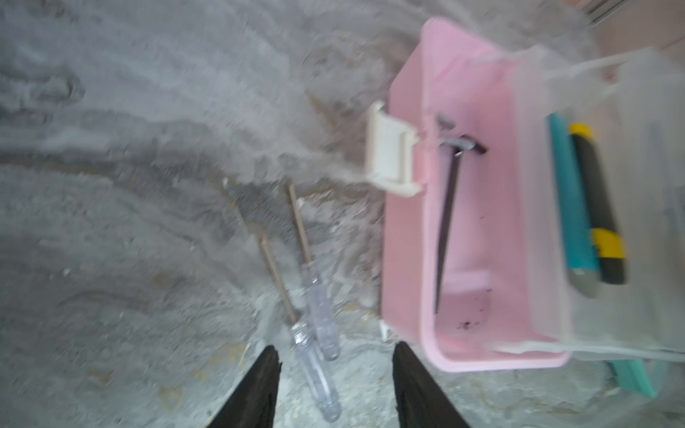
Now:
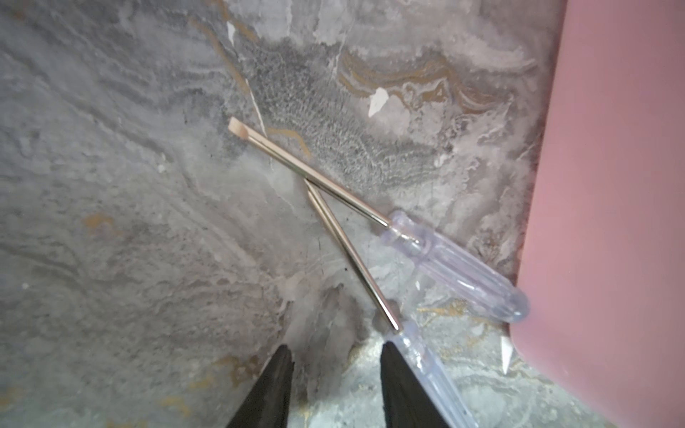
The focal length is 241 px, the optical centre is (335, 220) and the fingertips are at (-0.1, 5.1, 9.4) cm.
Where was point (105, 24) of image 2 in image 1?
[166, 185]
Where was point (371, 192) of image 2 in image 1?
[298, 249]
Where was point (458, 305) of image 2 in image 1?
[352, 304]
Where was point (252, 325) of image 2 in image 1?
[239, 325]
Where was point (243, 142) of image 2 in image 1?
[232, 231]
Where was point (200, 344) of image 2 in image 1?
[211, 338]
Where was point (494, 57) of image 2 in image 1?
[355, 177]
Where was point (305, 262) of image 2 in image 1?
[266, 288]
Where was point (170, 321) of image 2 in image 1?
[195, 327]
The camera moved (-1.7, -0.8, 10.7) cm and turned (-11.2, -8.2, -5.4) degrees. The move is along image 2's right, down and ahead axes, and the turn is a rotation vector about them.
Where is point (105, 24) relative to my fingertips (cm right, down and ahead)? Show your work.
In image 1: (166, 185)
Lens distortion: small
With the camera's turn undone = (166, 185) rotated by (11.2, 8.2, 5.4) degrees = (212, 126)
Disparity in x = 212 − 105 = 107 px
Pixels from centre = 212 − 335 = -123 px
Depth = (focal length × move right − pixels from centre × move ahead) / disparity = (241 × (-1.7) − (-123) × 10.7) / 107 = (-409.7 − (-1316.1)) / 107 = 906.4 / 107 = 8.5 cm
Right of the camera ≈ -8.1 cm
Down from the camera ≈ -6.5 cm
Offset = (right, down, depth) − fingertips = (-8.1, -6.5, 8.5) − (-0.1, 5.1, 9.4) = (-8.0, -11.6, -0.9) cm
Is that point where the fingertips would close? no
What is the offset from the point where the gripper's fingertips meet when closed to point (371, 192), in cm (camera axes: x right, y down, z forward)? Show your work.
In image 1: (298, 249)
Lens distortion: small
With the camera's turn undone = (298, 249) rotated by (11.2, 8.2, 5.4) degrees = (333, 200)
Disparity in x = 333 − 371 = -38 px
Pixels from centre = 333 − 335 = -2 px
Depth = (focal length × move right − pixels from centre × move ahead) / disparity = (241 × (-1.7) − (-2) × 10.7) / (-38) = (-409.7 − (-21.4)) / (-38) = -388.3 / (-38) = 10.2 cm
Right of the camera = (x − centre x) × depth / focal length = (371 − 335) × 10.2 / 241 = 1.5 cm
Down from the camera = (y − centre y) × depth / focal length = (192 − 220) × 10.2 / 241 = -1.2 cm
Offset = (right, down, depth) − fingertips = (1.5, -1.2, 10.2) − (-0.1, 5.1, 9.4) = (1.6, -6.3, 0.8) cm
Is that point where the fingertips would close? no
